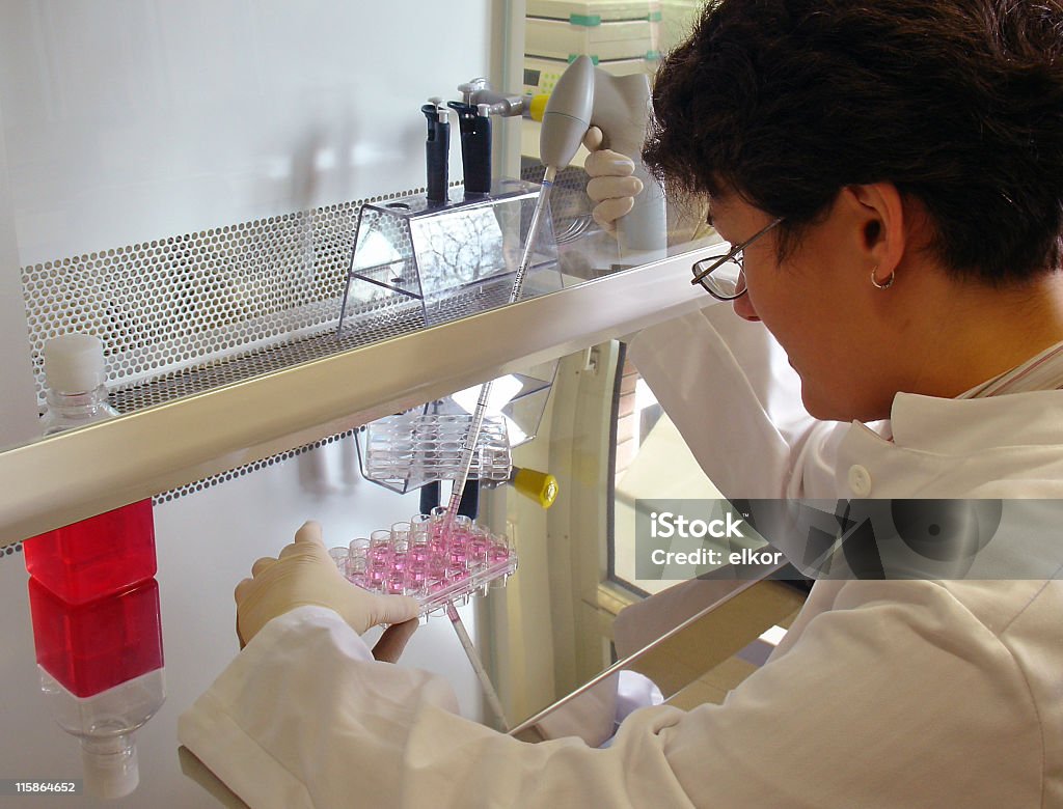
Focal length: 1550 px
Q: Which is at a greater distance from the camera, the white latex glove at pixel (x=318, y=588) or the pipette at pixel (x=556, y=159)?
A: the pipette
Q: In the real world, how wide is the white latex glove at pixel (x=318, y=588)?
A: approximately 102 millimeters
